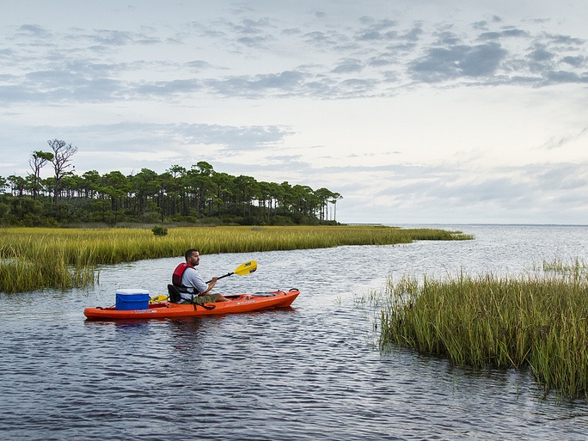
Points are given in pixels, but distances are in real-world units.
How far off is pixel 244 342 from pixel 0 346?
4.56 meters

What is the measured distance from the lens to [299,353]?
1052 cm

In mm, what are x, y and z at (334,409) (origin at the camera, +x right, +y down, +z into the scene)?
(542, 2508, 7456)

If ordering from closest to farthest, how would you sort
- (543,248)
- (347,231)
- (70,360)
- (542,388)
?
(542,388) < (70,360) < (543,248) < (347,231)

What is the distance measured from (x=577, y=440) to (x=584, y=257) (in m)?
36.2

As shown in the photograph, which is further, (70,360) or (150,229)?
(150,229)

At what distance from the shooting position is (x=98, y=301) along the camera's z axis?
16.3m

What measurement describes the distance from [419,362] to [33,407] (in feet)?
20.0

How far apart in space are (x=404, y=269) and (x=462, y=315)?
16.9 m

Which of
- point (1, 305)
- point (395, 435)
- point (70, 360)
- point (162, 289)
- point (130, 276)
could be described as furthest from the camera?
point (130, 276)

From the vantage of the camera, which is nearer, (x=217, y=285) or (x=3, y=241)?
(x=217, y=285)

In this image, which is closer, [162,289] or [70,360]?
[70,360]

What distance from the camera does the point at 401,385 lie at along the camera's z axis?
851 cm

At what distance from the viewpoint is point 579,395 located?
25.5 ft

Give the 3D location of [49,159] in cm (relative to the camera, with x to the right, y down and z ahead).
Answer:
(-3239, -808, 7485)

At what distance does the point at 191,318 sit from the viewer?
45.7ft

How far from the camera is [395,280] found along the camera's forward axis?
2168cm

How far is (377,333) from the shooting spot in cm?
1232

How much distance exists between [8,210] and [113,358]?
162 ft

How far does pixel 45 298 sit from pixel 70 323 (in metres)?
3.94

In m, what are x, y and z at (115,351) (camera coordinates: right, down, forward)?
(-3.33, 2.44, 10.56)

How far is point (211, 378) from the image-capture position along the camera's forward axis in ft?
29.1

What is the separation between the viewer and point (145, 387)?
837 centimetres
